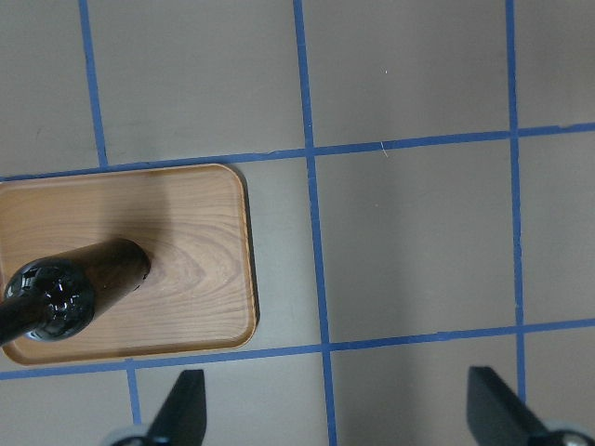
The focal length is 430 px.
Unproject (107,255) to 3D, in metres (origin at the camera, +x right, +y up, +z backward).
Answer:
(-0.197, -0.033, -0.435)

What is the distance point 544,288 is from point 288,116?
1.238 feet

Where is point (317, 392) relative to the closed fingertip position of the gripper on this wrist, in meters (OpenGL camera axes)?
(0.008, -0.156, -0.379)

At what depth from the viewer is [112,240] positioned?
50.3 cm

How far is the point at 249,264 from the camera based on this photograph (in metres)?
0.515

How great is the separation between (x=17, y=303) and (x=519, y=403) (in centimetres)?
33.1

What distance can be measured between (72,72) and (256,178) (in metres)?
0.242

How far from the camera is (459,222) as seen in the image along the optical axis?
520 millimetres

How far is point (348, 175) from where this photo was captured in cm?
51.2

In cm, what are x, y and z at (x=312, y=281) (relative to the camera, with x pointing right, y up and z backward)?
(1.4, -7.2, -52.5)

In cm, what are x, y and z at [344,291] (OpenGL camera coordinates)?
(5.2, -8.5, -52.7)

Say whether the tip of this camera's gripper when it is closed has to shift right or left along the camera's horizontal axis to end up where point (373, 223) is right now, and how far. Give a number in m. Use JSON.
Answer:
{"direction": "right", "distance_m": 0.075}

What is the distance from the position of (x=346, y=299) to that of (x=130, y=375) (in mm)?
284

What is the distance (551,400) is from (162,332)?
0.498 metres

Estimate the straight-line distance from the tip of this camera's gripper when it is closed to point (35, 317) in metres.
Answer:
0.264

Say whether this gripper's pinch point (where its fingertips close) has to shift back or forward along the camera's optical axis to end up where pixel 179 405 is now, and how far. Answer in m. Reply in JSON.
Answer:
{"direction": "back", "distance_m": 0.038}

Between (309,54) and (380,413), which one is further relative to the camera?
(380,413)

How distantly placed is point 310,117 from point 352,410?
36.7cm

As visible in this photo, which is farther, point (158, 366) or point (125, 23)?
point (158, 366)

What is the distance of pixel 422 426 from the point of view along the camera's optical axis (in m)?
0.547

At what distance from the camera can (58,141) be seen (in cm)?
50.2

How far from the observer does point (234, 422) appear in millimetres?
542

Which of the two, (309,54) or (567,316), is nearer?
(309,54)

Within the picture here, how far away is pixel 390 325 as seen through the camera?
53.2cm

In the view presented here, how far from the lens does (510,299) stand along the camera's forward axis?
53.1 centimetres
